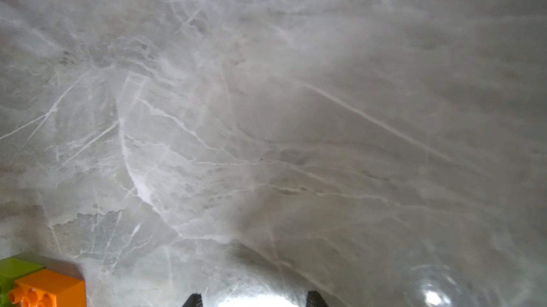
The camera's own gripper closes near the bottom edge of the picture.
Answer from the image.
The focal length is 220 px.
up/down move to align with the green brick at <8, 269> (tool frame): down by 0.04 meters
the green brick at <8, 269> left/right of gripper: left
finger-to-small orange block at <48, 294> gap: 0.15 meters
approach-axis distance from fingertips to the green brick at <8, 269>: 0.06 meters
